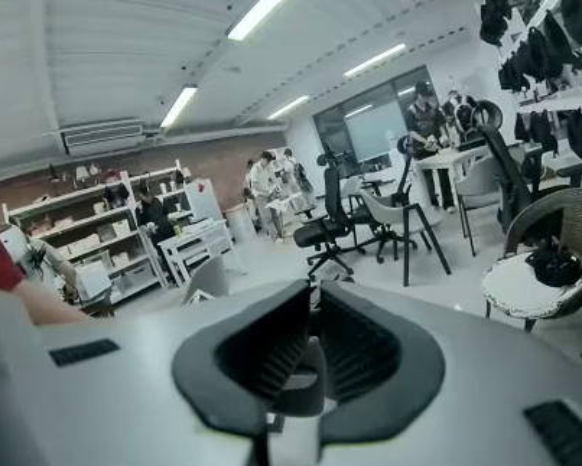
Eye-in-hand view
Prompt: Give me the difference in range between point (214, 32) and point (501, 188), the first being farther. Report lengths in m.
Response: From the viewpoint, point (214, 32) is farther than point (501, 188) by approximately 0.85 meters.

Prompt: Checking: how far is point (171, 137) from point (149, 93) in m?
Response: A straight line from point (171, 137) to point (149, 93) would be 1.36 meters long.

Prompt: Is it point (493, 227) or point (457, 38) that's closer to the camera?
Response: Comparing point (493, 227) with point (457, 38), the nearer to the camera is point (493, 227).

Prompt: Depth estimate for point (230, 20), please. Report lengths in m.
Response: Along the camera's viewing axis, point (230, 20) is 1.61 meters out.

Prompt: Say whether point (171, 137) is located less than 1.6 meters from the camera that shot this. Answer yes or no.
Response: no

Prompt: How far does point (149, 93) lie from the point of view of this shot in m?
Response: The distance from the camera to point (149, 93) is 2.56 meters.

